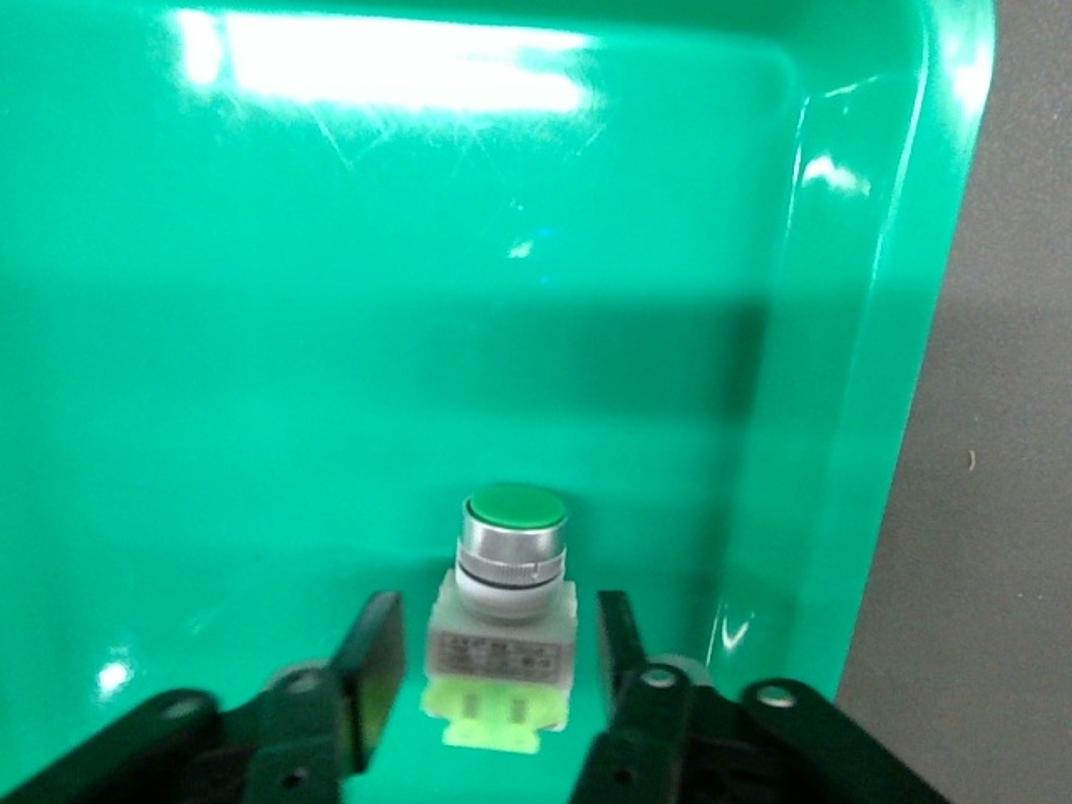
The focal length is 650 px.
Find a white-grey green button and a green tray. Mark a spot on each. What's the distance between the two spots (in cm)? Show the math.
White-grey green button: at (503, 627), depth ≈ 15.4 cm
Green tray: at (335, 252), depth ≈ 15.8 cm
Gap across the image ≈ 9.9 cm
Depth gap = 15.8 - 15.4 = 0.4 cm
Straight-line distance = √(gap across the image² + depth gap²) = √(9.9² + 0.4²) = 9.9 cm
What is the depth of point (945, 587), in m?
0.18
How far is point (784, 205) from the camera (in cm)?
15.0
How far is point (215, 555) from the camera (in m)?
0.18
